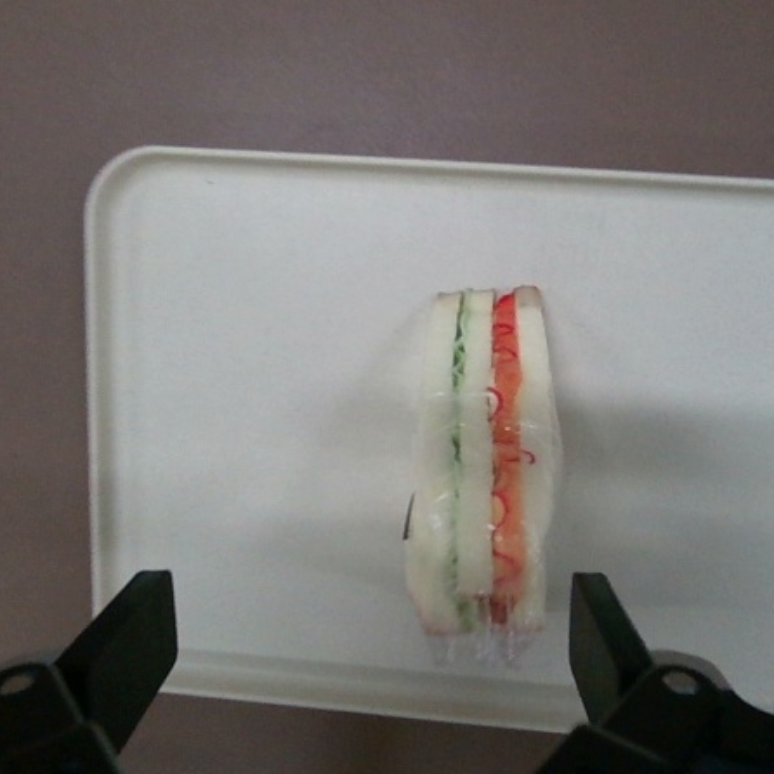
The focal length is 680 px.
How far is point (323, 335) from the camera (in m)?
0.308
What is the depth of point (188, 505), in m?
0.325
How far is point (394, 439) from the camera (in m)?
0.313
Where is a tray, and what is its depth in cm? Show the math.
Position in the image: (216, 375)
Endpoints: (492, 724), (523, 167)
Size in pixels = sqrt((523 - 492)^2 + (724 - 167)^2) = 558 px
True size ≈ 26.6 cm
Depth = focal length * true size / size in pixels = 680 * 26.6 / 558 = 32.4 cm
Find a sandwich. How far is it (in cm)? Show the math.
Position in the image: (483, 476)
Endpoints: (468, 635), (503, 295)
Size in pixels = sqrt((503 - 468)^2 + (635 - 295)^2) = 342 px
True size ≈ 13.1 cm
Depth = focal length * true size / size in pixels = 680 * 13.1 / 342 = 26.0 cm
